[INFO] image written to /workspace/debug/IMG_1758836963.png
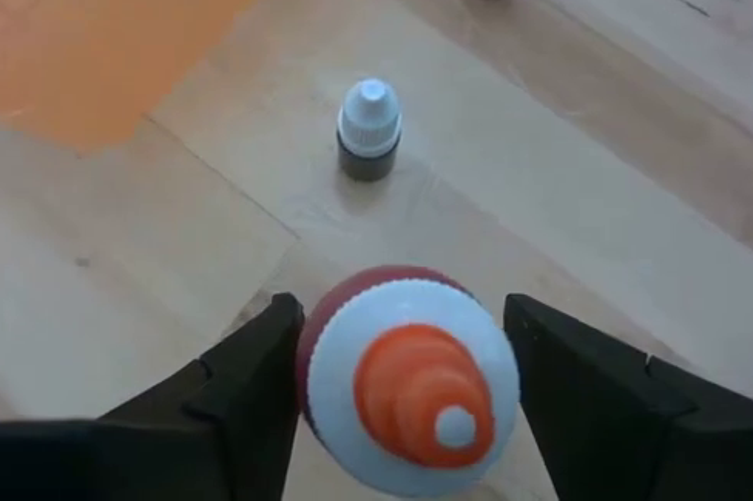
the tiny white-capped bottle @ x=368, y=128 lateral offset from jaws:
8 millimetres to the left
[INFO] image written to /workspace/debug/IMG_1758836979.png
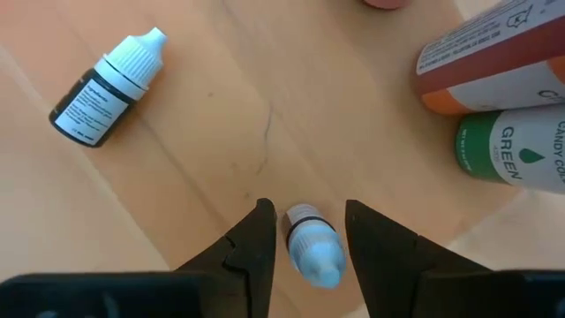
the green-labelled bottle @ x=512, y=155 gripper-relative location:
68 millimetres to the right / 23 millimetres up / 4 millimetres back
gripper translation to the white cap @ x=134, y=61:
63 millimetres to the left / 53 millimetres up / 10 millimetres forward
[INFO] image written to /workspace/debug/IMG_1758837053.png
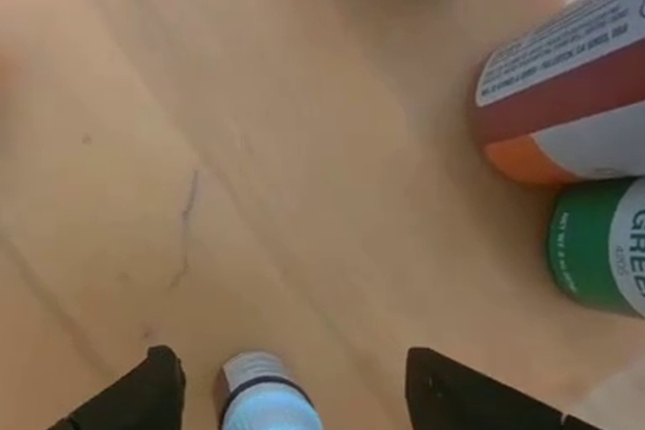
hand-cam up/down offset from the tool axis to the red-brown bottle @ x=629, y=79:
55 millimetres up
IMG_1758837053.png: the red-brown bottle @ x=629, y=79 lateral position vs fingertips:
48 millimetres to the right
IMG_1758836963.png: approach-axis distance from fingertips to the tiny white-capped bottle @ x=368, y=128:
35 millimetres
